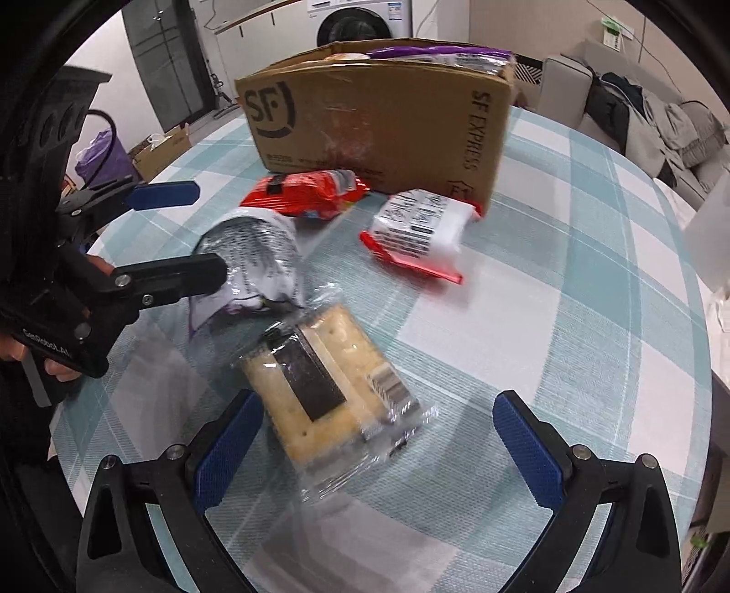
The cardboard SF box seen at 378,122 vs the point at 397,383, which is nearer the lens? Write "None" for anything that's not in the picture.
The point at 397,383 is closer.
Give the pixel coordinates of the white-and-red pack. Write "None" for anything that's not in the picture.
418,227
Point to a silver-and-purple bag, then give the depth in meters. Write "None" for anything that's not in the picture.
256,264, 0.122 metres
